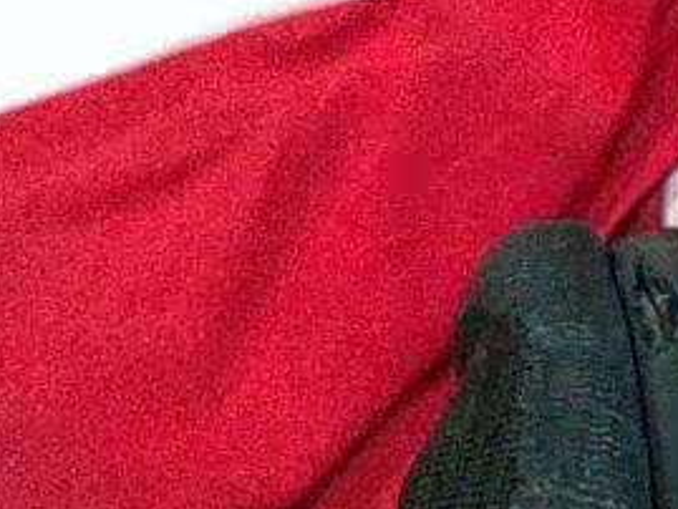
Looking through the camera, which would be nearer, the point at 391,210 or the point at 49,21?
the point at 391,210

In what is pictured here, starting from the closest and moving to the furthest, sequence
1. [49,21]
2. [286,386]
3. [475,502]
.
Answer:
1. [475,502]
2. [286,386]
3. [49,21]

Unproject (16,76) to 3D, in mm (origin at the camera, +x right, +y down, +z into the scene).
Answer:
(-75, -42, 253)

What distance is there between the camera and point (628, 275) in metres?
0.080

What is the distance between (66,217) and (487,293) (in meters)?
0.145

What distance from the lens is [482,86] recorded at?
179 millimetres

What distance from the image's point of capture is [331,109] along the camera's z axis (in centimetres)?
18.7

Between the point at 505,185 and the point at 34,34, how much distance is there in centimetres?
14.2

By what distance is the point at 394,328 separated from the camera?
0.541 ft

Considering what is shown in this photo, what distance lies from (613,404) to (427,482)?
0.013 m

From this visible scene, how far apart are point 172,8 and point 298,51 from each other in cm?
5.2

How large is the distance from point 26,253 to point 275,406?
0.067 m

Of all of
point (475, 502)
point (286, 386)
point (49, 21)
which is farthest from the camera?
point (49, 21)

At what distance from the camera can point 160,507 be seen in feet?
0.527

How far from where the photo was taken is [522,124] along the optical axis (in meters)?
0.173

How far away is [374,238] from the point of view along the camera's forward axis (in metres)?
0.172

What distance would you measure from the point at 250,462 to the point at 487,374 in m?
0.097

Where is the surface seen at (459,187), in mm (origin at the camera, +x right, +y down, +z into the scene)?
(21, -11, 172)

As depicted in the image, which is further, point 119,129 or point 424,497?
point 119,129

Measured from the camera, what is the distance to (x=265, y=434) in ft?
0.535

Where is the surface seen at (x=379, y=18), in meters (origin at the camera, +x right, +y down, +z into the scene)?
(0.008, -0.049, 0.210)

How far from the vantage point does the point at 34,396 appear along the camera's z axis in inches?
6.98
